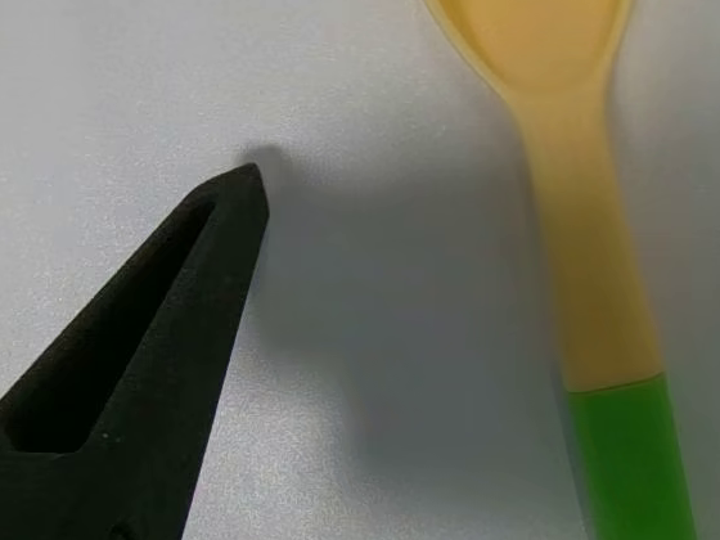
Prompt: Tell me the distance from the viewpoint to the spaghetti server at pixel (584,287). I need it in m. Leave out the unit.
Response: 0.111

Prompt: Is the camera more than 0.07 meters away from the surface at (58,3)? (Y/N)
Response: Y.

Prompt: Is the surface at (382,346) in excess of 0.06 meters from the lens? (Y/N)
Response: Y.

Prompt: distance camera the surface at (27,88)
I need it in m. Leave out the unit.
Response: 0.130

Prompt: How far off is the surface at (266,301) from the spaghetti server at pixel (584,287)? I need it in m. Leave out the unit.
Response: 0.047

Prompt: is the surface at (559,529) closer than 0.09 meters to the camera
(Y/N)
Response: N.

Prompt: So how far away from us is the surface at (338,253) in this picture? I need it in m. Leave out the unit.
Response: 0.125

Prompt: the depth at the surface at (257,265)? I need it in m. Leave out the unit.
Response: 0.128

